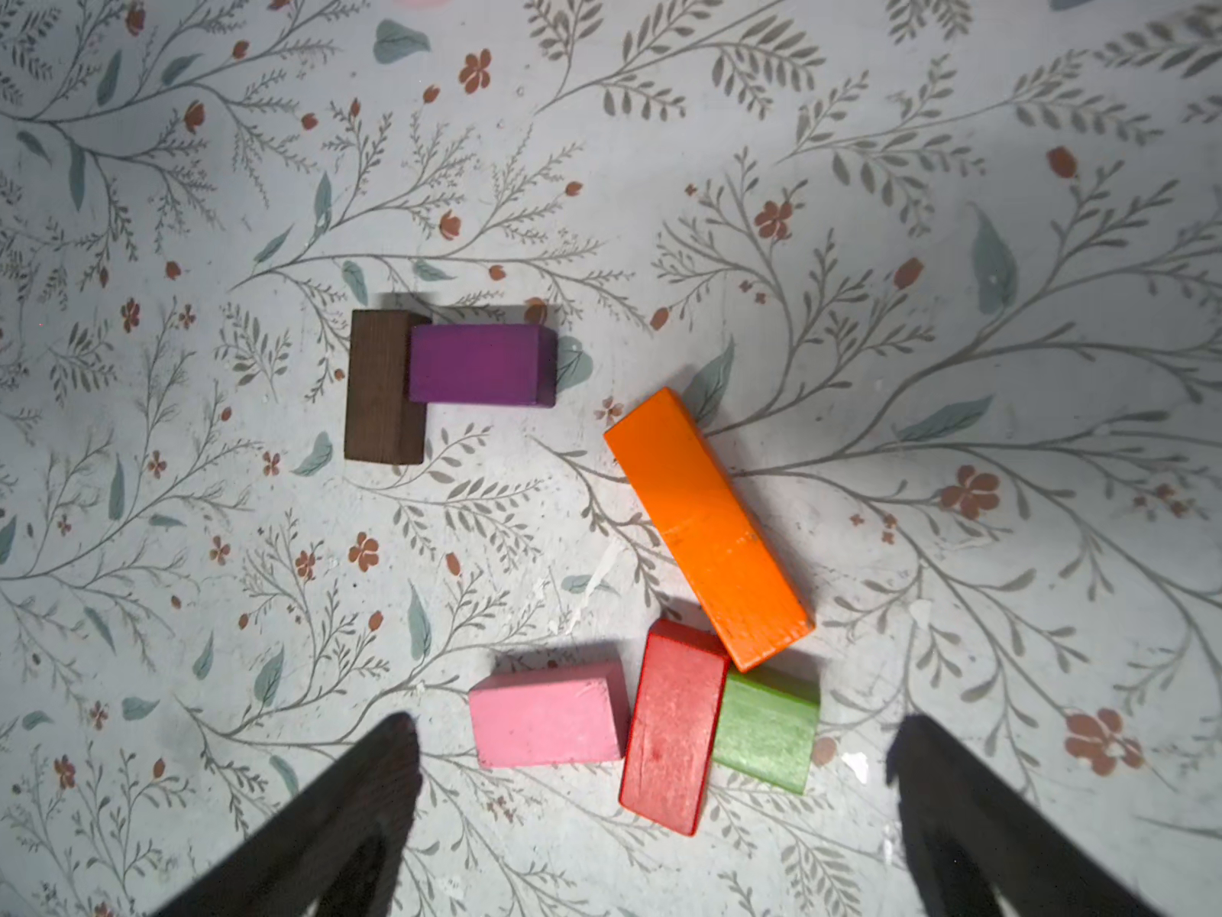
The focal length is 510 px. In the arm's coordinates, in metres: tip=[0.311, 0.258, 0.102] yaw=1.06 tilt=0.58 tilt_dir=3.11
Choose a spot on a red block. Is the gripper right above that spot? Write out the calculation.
Red block: pixel (683, 673)
Going straight down, the gripper lands at: (736, 626)
Gap right in the image: about -0.018 m
Gap up in the image: about -0.017 m
Image right, in the arm's axes = (cos(yaw), sin(yaw)) = (cos(1.06), sin(1.06)) = (0.489, 0.872)
Image up, in the arm's axes = (-sin(yaw), cos(yaw)) = (-0.872, 0.489)
Move = gap right * image right + gap up * image up = -0.018 * (0.489, 0.872) + (-0.017) * (-0.872, 0.489) = (0.006, -0.024) m
New position = tip + move = (0.311, 0.258) + (0.006, -0.024) = (0.317, 0.234) m
Length of the move = sqrt(0.006^2 + (-0.024)^2) = 0.025 m
Lined up (within 0.02 m)? 0.025 >= 0.02, so no
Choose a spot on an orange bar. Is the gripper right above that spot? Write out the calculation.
Orange bar: pixel (703, 523)
Going straight down, the gripper lands at: (736, 626)
Gap right in the image: about -0.010 m
Gap up in the image: about 0.031 m
Image right, in the arm's axes = (cos(yaw), sin(yaw)) = (cos(1.06), sin(1.06)) = (0.489, 0.872)
Image up, in the arm's axes = (-sin(yaw), cos(yaw)) = (-0.872, 0.489)
Move = gap right * image right + gap up * image up = -0.010 * (0.489, 0.872) + 0.031 * (-0.872, 0.489) = (-0.032, 0.006) m
New position = tip + move = (0.311, 0.258) + (-0.032, 0.006) = (0.279, 0.264) m
Length of the move = sqrt((-0.032)^2 + 0.006^2) = 0.033 m
Lined up (within 0.02 m)? 0.033 >= 0.02, so no
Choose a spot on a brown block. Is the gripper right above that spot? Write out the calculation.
Brown block: pixel (383, 415)
Going straight down, the gripper lands at: (736, 626)
Gap right in the image: about -0.146 m
Gap up in the image: about 0.068 m
Image right, in the arm's axes = (cos(yaw), sin(yaw)) = (cos(1.06), sin(1.06)) = (0.489, 0.872)
Image up, in the arm's axes = (-sin(yaw), cos(yaw)) = (-0.872, 0.489)
Move = gap right * image right + gap up * image up = -0.146 * (0.489, 0.872) + 0.068 * (-0.872, 0.489) = (-0.131, -0.094) m
New position = tip + move = (0.311, 0.258) + (-0.131, -0.094) = (0.180, 0.164) m
Length of the move = sqrt((-0.131)^2 + (-0.094)^2) = 0.161 m
Lined up (within 0.02 m)? 0.161 >= 0.02, so no
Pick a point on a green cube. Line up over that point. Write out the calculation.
Green cube: pixel (770, 701)
Going straight down, the gripper lands at: (736, 626)
Gap right in the image: about 0.011 m
Gap up in the image: about -0.022 m
Image right, in the arm's axes = (cos(yaw), sin(yaw)) = (cos(1.06), sin(1.06)) = (0.489, 0.872)
Image up, in the arm's axes = (-sin(yaw), cos(yaw)) = (-0.872, 0.489)
Move = gap right * image right + gap up * image up = 0.011 * (0.489, 0.872) + (-0.022) * (-0.872, 0.489) = (0.025, -0.001) m
New position = tip + move = (0.311, 0.258) + (0.025, -0.001) = (0.336, 0.257) m
Length of the move = sqrt(0.025^2 + (-0.001)^2) = 0.025 m
Lined up already (within 0.02 m)? 0.025 >= 0.02, so no
